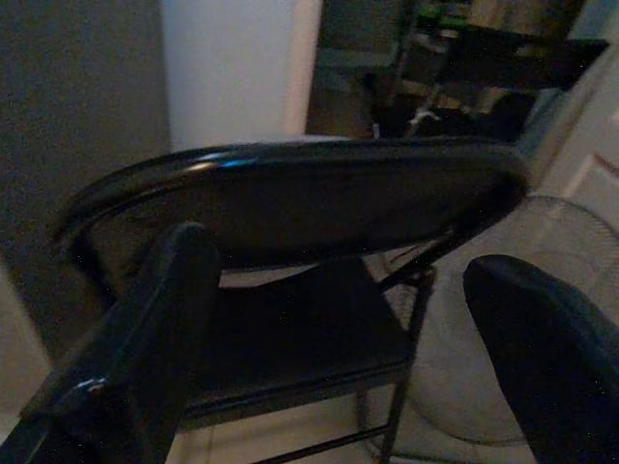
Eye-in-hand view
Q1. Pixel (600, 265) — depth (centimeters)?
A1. 61.5cm.

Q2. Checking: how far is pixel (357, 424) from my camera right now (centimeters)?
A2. 84.9cm.

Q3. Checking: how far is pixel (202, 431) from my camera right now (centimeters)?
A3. 81.6cm.

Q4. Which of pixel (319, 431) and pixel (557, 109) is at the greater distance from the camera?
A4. Pixel (557, 109).

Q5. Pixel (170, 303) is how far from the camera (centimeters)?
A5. 7.2cm.

